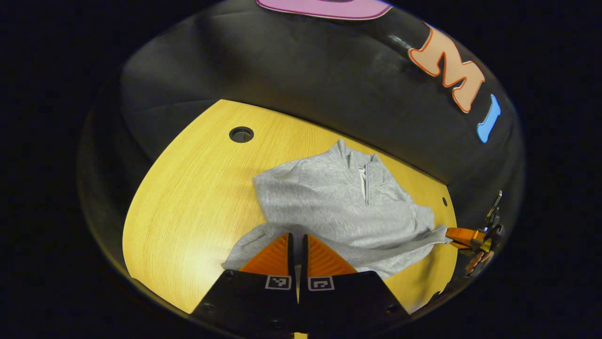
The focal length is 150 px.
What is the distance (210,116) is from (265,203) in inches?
11.25

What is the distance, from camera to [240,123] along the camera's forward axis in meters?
0.312

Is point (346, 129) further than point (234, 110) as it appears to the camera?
Yes

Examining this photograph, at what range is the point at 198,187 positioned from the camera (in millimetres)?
199

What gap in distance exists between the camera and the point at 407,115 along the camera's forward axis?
0.296 m

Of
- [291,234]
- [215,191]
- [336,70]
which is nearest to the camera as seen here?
[291,234]

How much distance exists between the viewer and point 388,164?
1.352 feet

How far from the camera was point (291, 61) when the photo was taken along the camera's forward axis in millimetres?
239

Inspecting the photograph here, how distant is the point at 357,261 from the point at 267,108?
1.427 ft

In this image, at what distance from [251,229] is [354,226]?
0.531 ft

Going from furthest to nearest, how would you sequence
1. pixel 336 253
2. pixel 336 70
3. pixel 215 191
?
pixel 336 70 → pixel 215 191 → pixel 336 253

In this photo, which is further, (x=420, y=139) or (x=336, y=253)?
(x=420, y=139)

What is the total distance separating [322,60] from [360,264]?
42.4 cm

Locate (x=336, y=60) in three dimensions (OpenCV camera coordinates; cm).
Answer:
(7.3, -26.3, 22.4)

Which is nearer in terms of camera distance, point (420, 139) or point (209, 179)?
point (209, 179)

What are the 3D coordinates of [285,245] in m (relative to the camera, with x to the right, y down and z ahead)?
(-0.013, 0.071, 0.113)

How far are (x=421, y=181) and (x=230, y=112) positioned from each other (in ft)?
2.222

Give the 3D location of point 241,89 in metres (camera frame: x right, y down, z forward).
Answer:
(-0.150, -0.235, 0.304)

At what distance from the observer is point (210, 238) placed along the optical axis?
163mm

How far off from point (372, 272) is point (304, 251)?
0.194 feet

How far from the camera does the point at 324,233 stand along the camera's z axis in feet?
0.657

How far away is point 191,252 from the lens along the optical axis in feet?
0.453

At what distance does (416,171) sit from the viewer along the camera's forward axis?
463mm
